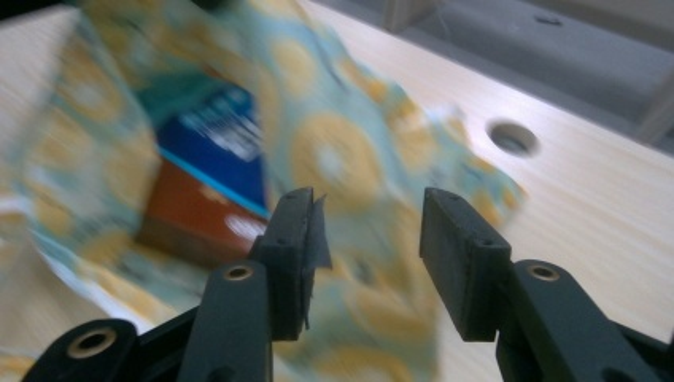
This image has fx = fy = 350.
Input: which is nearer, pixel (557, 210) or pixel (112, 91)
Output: pixel (112, 91)
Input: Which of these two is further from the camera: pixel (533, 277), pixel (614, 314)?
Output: pixel (614, 314)
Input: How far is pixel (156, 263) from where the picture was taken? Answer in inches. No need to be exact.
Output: 9
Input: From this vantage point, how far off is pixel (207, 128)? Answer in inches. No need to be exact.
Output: 10
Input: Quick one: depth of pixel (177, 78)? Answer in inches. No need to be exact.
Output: 9
